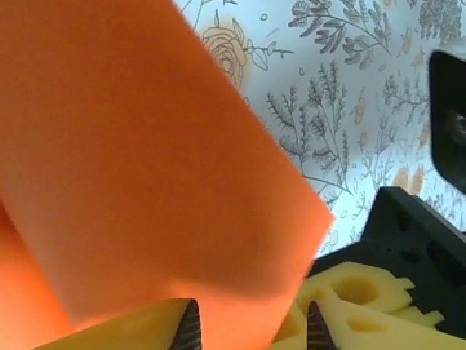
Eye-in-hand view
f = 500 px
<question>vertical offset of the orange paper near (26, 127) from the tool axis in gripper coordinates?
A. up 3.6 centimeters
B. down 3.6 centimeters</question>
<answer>A</answer>
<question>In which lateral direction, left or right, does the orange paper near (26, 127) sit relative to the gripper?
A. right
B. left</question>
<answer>B</answer>
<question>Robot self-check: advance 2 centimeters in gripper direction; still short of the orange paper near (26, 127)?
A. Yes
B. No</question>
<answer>B</answer>
